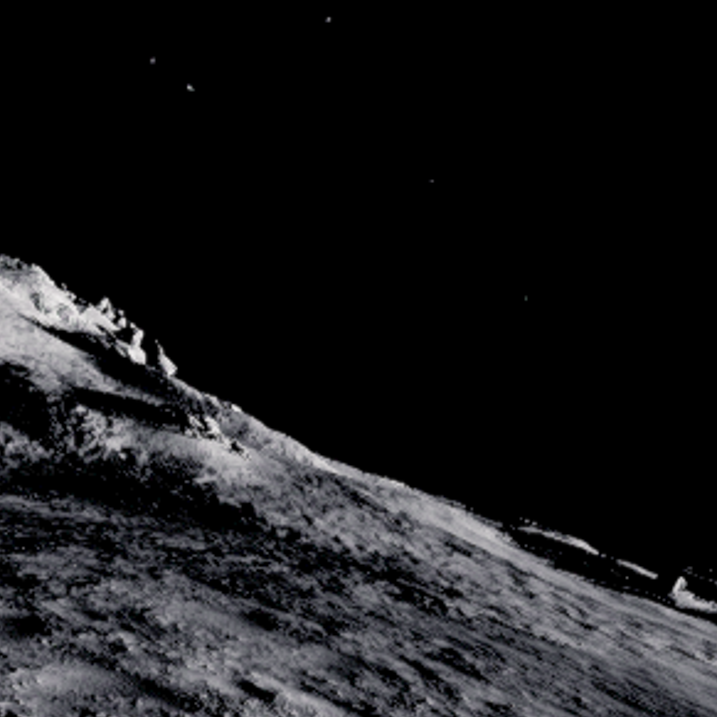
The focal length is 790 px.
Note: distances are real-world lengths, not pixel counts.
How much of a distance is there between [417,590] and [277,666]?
13.1 m

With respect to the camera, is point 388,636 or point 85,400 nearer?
point 388,636

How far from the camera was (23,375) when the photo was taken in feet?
146

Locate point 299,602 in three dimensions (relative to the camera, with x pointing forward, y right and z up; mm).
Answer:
(12539, -976, -3981)

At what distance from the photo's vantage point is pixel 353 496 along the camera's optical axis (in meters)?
47.6

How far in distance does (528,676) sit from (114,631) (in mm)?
6721

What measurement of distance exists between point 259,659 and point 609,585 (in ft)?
189

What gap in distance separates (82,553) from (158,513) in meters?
13.1

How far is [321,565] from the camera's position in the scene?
20.3 m

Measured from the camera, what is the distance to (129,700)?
188 inches

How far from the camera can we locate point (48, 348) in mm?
73134

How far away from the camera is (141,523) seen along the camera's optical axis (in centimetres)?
2042

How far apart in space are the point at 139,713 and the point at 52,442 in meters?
32.7

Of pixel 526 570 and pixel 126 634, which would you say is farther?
pixel 526 570

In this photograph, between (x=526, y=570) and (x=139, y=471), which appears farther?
(x=526, y=570)

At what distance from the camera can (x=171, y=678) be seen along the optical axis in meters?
5.72

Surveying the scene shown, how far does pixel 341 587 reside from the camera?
16.4 m

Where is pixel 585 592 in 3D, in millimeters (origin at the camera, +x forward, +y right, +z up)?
(43424, 12325, -13032)

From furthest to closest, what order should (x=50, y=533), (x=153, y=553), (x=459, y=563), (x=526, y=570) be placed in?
(x=526, y=570) > (x=459, y=563) > (x=153, y=553) > (x=50, y=533)

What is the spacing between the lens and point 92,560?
11403 mm

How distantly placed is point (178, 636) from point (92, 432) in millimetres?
31889

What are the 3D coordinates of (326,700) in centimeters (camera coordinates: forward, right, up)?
(675, -29, -300)

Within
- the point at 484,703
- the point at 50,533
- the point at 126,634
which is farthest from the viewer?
the point at 50,533
